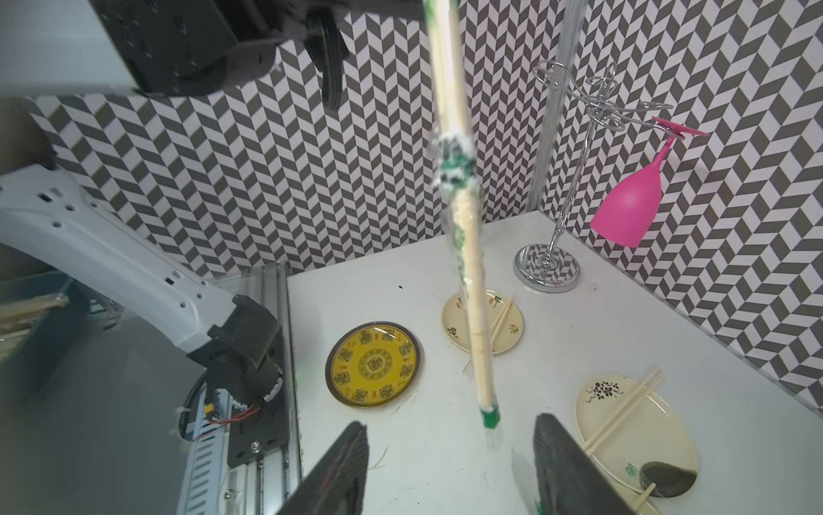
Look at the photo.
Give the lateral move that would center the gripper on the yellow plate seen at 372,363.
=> 10 cm left, approximately.
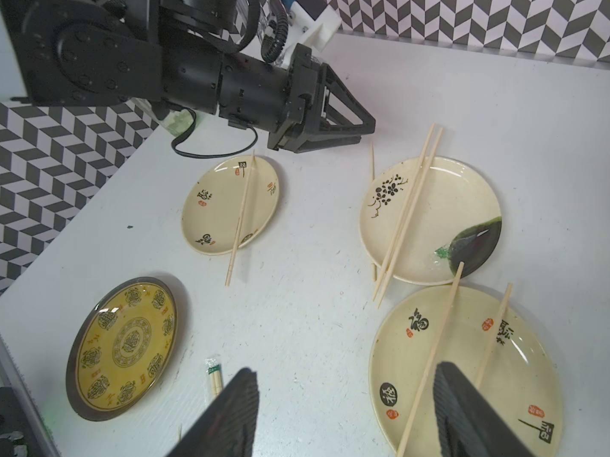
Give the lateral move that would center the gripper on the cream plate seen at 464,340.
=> 13 cm right, approximately.
